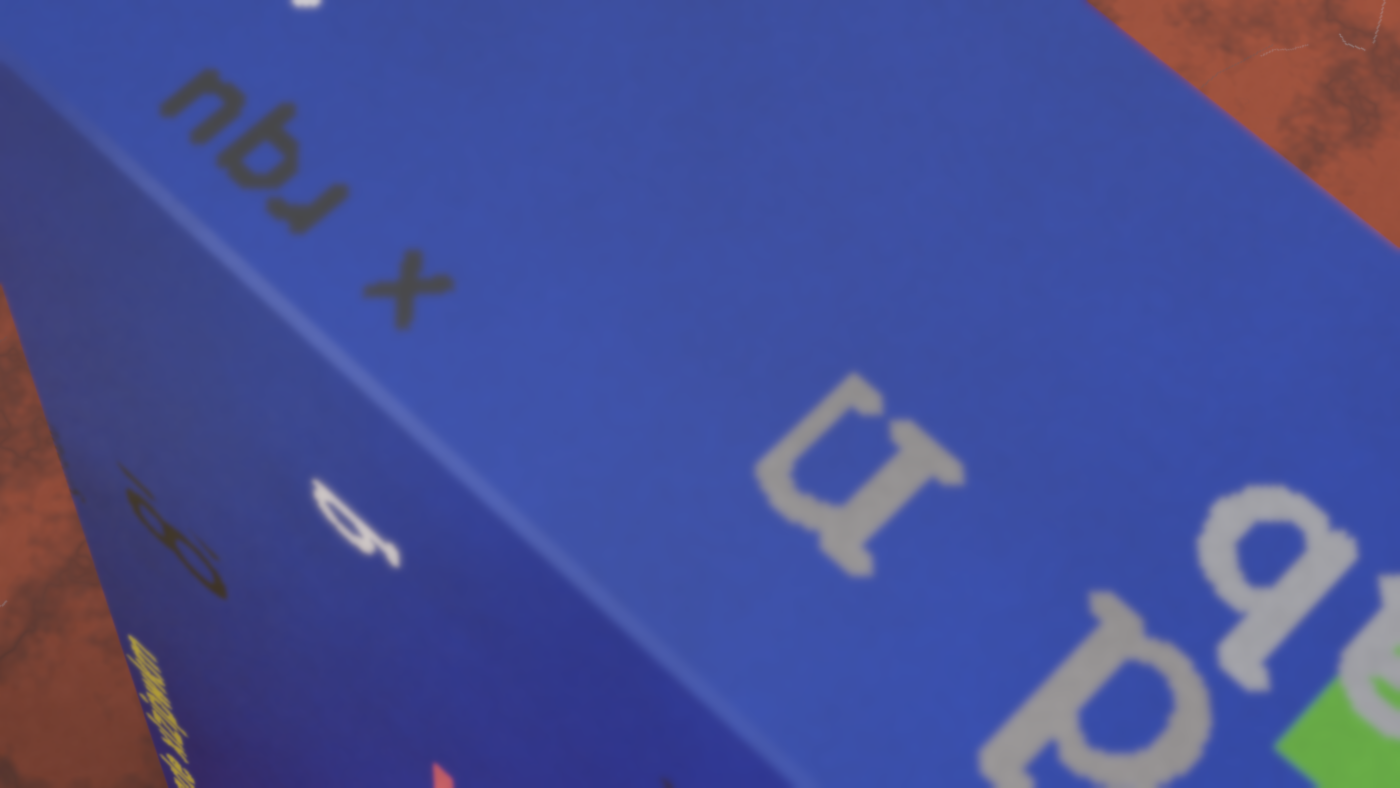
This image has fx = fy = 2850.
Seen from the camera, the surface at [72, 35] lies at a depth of 18.8 cm.
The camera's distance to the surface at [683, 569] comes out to 17.4 cm.
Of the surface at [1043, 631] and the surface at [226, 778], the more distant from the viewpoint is the surface at [226, 778].
